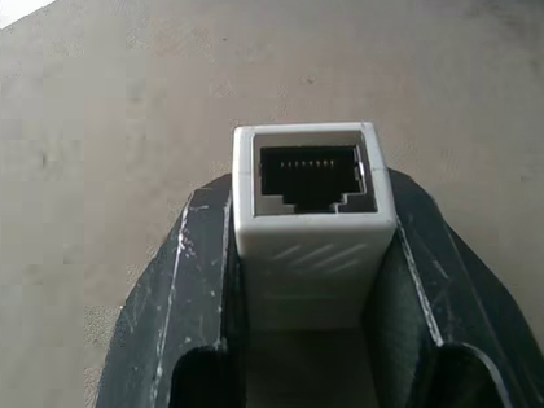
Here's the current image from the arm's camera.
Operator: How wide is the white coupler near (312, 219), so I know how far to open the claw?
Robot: The width of the white coupler near (312, 219) is 0.021 m.
